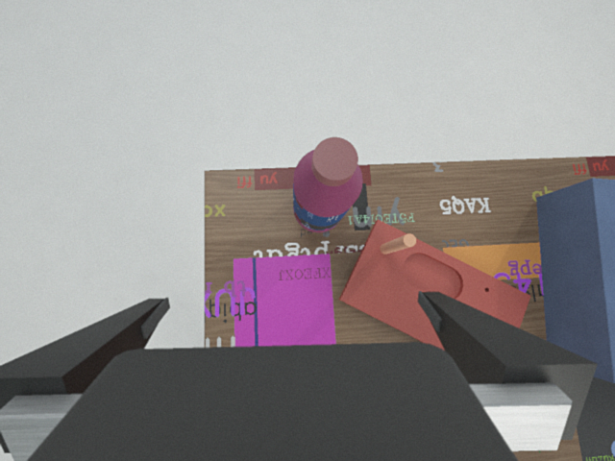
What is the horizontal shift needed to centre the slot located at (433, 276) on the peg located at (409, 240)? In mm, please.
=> 58 mm
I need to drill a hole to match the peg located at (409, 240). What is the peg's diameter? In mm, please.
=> 11 mm
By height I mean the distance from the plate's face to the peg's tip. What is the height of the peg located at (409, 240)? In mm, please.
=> 69 mm
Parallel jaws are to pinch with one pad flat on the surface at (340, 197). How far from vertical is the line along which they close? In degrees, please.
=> 62 deg
